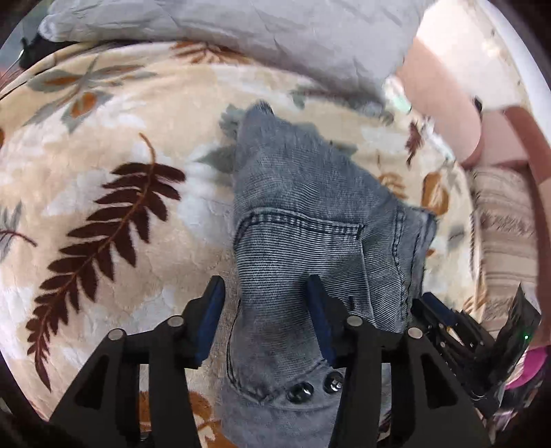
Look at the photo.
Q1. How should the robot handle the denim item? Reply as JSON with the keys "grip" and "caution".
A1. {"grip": "pinch a thick fold of the fabric firmly", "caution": "avoid catching the printed fabric underneath"}

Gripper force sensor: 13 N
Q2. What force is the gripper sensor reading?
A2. 13 N

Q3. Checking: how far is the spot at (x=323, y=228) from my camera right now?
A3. 12.2 cm

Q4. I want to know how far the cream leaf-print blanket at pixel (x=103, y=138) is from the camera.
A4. 13.4 cm

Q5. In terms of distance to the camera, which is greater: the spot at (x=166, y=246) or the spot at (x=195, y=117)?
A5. the spot at (x=195, y=117)

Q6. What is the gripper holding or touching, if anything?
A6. The grey denim garment, it seems

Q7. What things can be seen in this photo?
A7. A grey denim garment, a cream leaf-print fabric under it, a puffy grey fabric item, some pinkish and striped fabric at the right, and black gripper parts.

